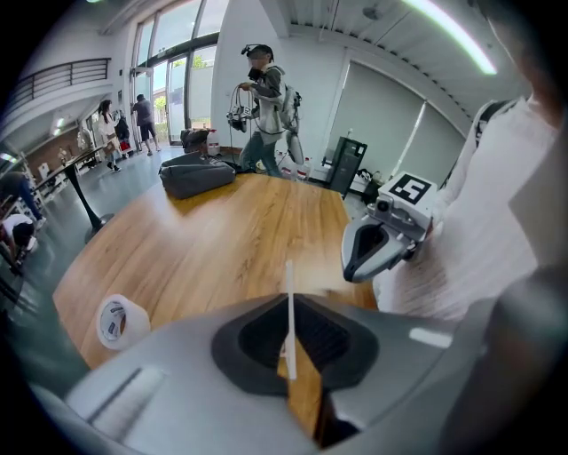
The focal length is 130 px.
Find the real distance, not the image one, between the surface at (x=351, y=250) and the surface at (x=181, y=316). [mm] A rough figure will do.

345

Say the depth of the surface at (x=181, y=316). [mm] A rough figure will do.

204

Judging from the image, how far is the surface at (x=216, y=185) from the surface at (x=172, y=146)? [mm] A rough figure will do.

3953

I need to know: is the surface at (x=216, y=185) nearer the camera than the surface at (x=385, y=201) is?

No

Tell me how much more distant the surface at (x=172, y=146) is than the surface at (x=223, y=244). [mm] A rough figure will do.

2243

